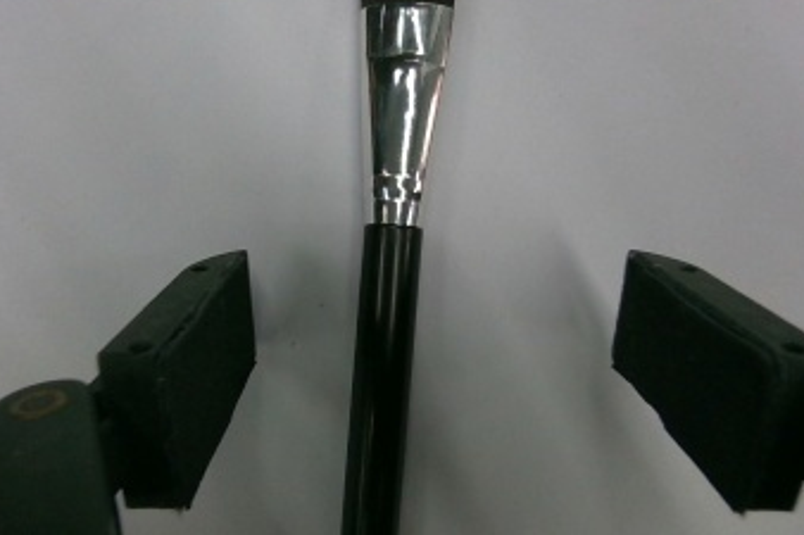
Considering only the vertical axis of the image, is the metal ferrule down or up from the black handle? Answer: up
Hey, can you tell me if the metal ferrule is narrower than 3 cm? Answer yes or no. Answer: yes
